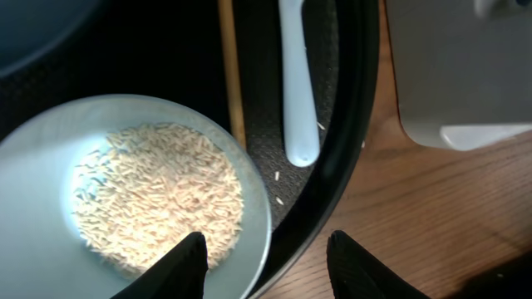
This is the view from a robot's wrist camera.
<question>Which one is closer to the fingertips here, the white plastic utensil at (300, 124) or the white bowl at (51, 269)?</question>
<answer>the white plastic utensil</answer>
